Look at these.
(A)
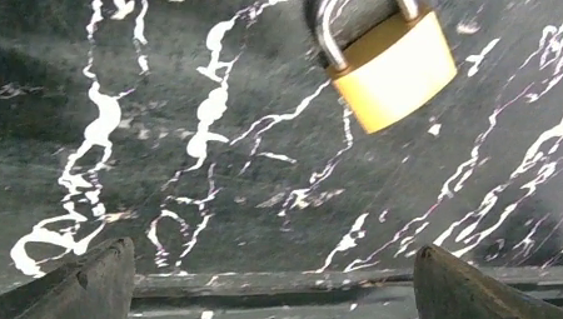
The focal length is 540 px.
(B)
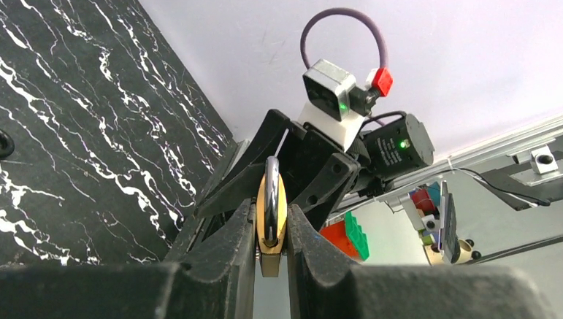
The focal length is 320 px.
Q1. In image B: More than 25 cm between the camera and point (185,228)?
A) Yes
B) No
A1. A)

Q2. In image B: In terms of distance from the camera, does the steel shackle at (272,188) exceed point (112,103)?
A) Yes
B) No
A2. B)

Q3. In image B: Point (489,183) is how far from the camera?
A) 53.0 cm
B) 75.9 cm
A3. B)

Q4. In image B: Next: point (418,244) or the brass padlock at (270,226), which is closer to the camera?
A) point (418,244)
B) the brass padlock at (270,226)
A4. B)

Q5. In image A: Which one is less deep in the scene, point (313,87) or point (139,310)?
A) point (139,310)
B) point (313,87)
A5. B)

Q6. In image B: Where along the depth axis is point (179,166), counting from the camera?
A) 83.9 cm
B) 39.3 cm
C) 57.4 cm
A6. C)

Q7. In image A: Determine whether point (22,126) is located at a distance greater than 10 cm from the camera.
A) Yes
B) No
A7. A)

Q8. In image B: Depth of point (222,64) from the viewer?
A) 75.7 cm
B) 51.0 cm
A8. A)

